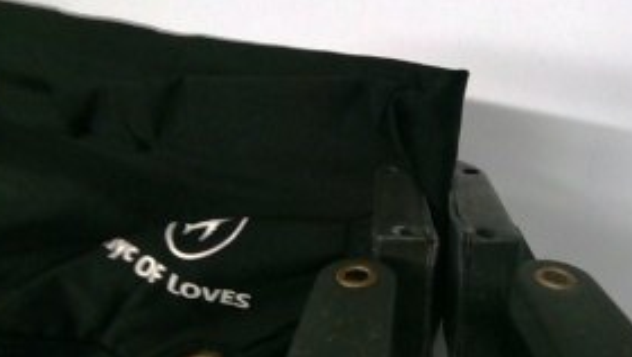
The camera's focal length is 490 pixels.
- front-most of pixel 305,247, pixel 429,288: Pixel 429,288
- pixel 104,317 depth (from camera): 18.7 cm
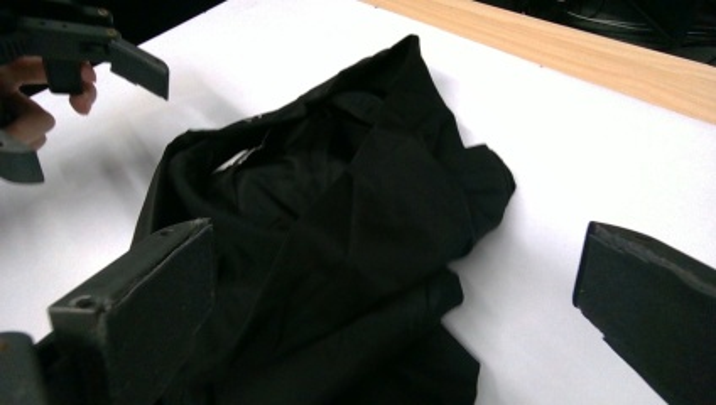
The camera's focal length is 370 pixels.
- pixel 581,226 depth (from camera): 20.7 cm
